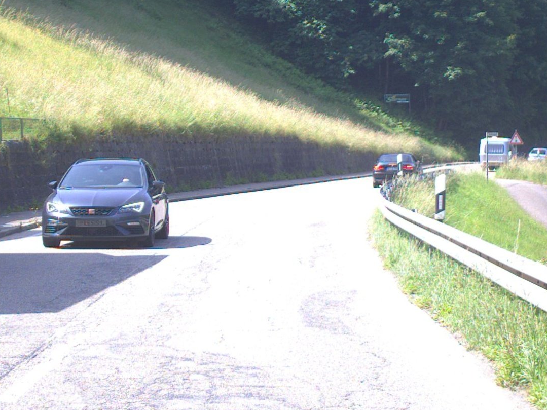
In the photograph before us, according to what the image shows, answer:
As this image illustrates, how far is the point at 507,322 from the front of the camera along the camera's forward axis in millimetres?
13318

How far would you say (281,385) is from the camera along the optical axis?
453 inches

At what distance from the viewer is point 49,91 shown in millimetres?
52258

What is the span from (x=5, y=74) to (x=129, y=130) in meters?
4.57

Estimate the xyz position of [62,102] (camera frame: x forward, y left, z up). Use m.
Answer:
(48.68, 5.93, 2.88)

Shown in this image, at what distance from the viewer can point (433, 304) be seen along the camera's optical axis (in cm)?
1758

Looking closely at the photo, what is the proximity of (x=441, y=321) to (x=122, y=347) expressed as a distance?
3831 millimetres

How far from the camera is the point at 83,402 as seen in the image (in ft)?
34.7

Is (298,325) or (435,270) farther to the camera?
(435,270)

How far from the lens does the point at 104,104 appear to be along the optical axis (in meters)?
52.6

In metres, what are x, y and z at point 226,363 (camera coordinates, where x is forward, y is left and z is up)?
(12.70, 0.34, -1.15)

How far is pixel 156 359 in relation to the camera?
510 inches

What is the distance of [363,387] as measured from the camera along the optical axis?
11.6m

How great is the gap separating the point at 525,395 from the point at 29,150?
33.1m

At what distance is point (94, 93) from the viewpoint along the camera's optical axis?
2080 inches

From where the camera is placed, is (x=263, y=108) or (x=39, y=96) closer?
(x=39, y=96)

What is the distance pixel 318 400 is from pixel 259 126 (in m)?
62.0

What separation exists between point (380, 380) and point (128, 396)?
1937 millimetres

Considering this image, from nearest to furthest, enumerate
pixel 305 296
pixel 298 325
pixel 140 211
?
pixel 298 325
pixel 305 296
pixel 140 211

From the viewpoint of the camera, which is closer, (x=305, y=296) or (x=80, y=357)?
(x=80, y=357)

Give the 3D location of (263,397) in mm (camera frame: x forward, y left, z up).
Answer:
(10963, 64, -1206)

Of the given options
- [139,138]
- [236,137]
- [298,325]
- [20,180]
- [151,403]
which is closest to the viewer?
[151,403]

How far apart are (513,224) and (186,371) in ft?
146
